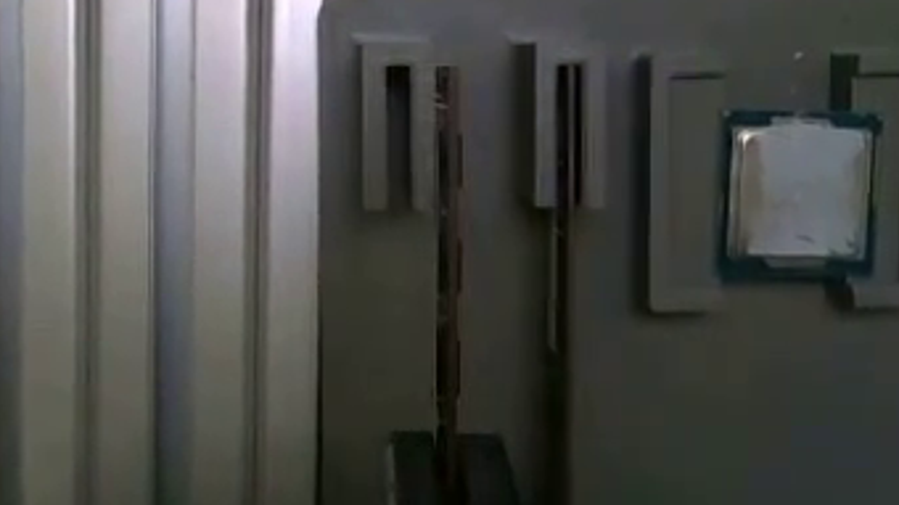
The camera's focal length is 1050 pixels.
the square silver processor chip range from camera - 0.23 metres
the square silver processor chip breadth - 0.03 metres
